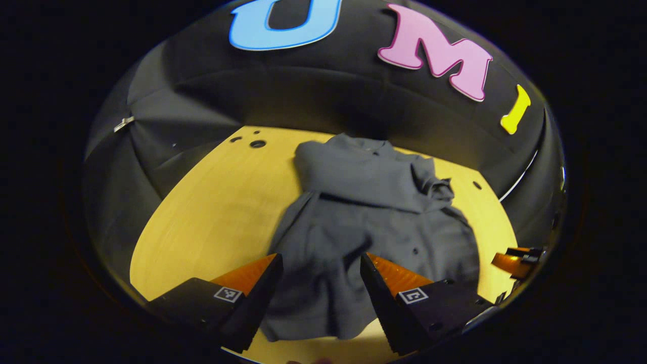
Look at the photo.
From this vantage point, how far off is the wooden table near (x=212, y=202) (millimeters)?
265 mm
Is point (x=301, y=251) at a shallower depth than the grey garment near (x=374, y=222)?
yep
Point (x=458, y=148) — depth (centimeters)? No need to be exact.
44 cm
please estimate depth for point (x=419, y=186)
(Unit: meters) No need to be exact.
0.31 m
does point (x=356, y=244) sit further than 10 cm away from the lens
yep
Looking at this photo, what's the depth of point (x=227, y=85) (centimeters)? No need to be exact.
35 cm
